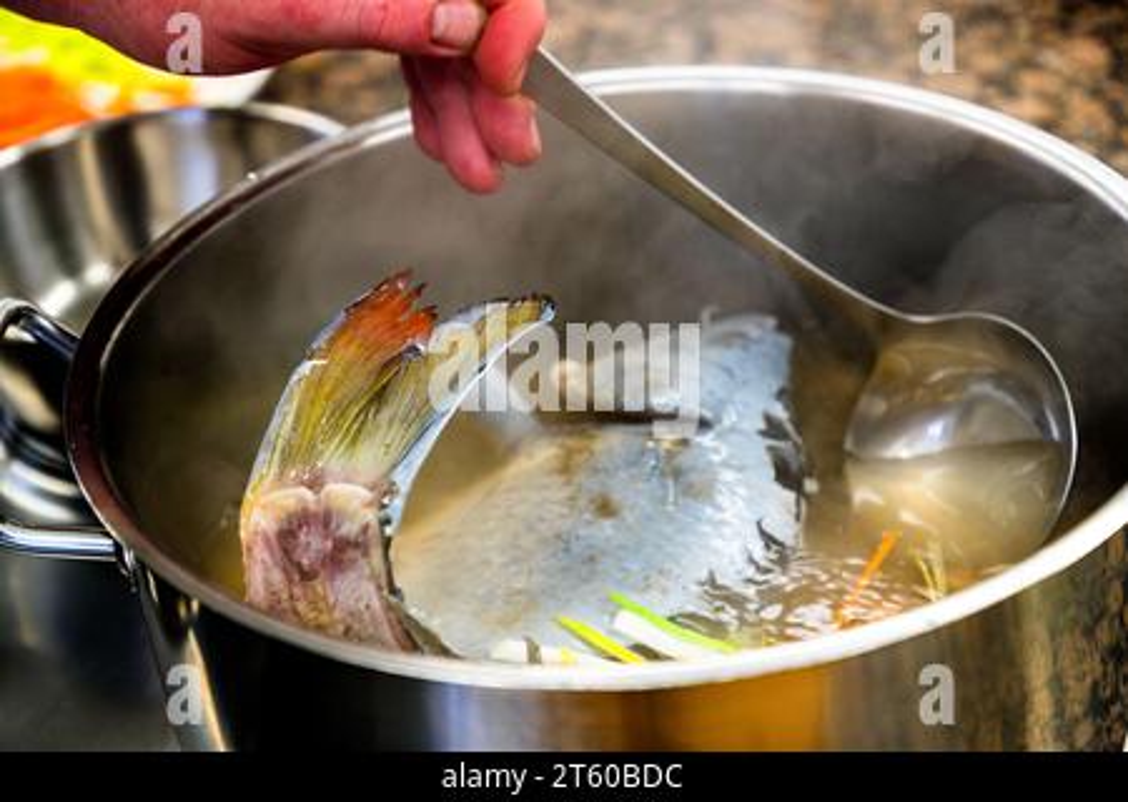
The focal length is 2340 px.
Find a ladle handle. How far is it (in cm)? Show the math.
Location: (680, 181)
Opposite edges: (530, 71), (878, 329)
Size in pixels = √((878 - 530)² + (329 - 71)²) = 433 px
Physical size ≈ 14.9 cm
Distance from the camera = focal length · physical size / size in pixels = 2340 · 14.9 / 433 = 80.5 cm
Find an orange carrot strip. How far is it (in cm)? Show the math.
Location: (868, 575)
Opposite edges: (835, 625), (896, 532)
Size in pixels = √((896 - 835)² + (625 - 532)²) = 111 px
Physical size ≈ 3.9 cm
Distance from the camera = focal length · physical size / size in pixels = 2340 · 3.9 / 111 = 82.2 cm
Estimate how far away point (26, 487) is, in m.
0.91
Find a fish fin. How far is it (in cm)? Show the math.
Location: (384, 387)
Opposite edges: (249, 487), (537, 296)
Size in pixels = √((537 - 249)² + (487 - 296)²) = 346 px
Physical size ≈ 10.8 cm
Distance from the camera = focal length · physical size / size in pixels = 2340 · 10.8 / 346 = 73.0 cm
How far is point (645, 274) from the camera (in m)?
0.92
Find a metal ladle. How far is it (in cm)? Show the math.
Location: (901, 347)
Opposite edges: (530, 81), (1071, 472)
Size in pixels = √((1071 - 530)² + (472 - 81)²) = 668 px
Physical size ≈ 23.9 cm
Distance from the camera = focal length · physical size / size in pixels = 2340 · 23.9 / 668 = 83.7 cm
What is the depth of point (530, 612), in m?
0.76
